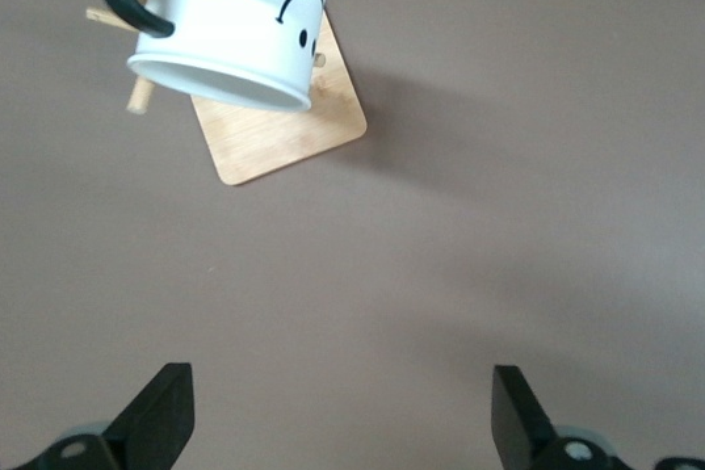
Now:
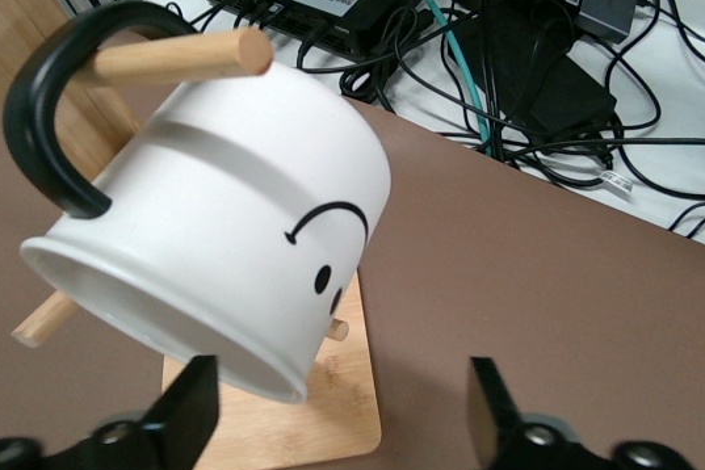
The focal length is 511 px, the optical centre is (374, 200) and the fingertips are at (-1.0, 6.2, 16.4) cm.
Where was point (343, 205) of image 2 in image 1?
out of view
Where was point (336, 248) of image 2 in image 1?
[306, 17]
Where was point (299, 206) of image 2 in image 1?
out of view
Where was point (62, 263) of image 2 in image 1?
[155, 64]
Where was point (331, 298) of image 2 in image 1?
[310, 47]
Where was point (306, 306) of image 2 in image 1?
[298, 56]
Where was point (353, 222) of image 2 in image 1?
out of view
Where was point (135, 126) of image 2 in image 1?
out of view
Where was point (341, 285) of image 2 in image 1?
[314, 38]
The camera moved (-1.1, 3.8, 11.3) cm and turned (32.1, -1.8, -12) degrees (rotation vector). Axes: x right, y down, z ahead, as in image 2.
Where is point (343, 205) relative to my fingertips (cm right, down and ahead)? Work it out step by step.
In image 1: out of view, so can't triangulate
Depth by eye ~ 15.7 cm
Right of the camera = (x - centre x) * depth / focal length = (343 - 374) * 15.7 / 511 = -1.0 cm
Down from the camera = (y - centre y) * depth / focal length = (205 - 200) * 15.7 / 511 = 0.2 cm
From the fingertips = (right, down, depth) - fingertips = (-1.0, 0.2, 15.7) - (-1.0, 6.2, 16.4) = (0.0, -6.0, -0.7) cm
Between the fingers? no
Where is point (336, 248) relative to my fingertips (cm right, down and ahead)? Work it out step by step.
In image 1: (306, 17)
Lens distortion: small
Without the rotation = (306, 17) rotated by (-32.1, 1.8, 12) degrees = (333, 302)
Disparity in y = 302 - 248 = 54 px
Pixels from centre = 302 - 200 = 102 px
Depth = (focal length * move down - pixels from centre * move ahead) / disparity = (511 * 3.8 - 102 * 11.3) / 54 = (1941.8 - 1152.6) / 54 = 789.2 / 54 = 14.6 cm
Right of the camera = (x - centre x) * depth / focal length = (336 - 374) * 14.6 / 511 = -1.1 cm
Down from the camera = (y - centre y) * depth / focal length = (248 - 200) * 14.6 / 511 = 1.4 cm
From the fingertips = (right, down, depth) - fingertips = (-1.1, 1.4, 14.6) - (-1.0, 6.2, 16.4) = (-0.1, -4.8, -1.8) cm
Between the fingers? no
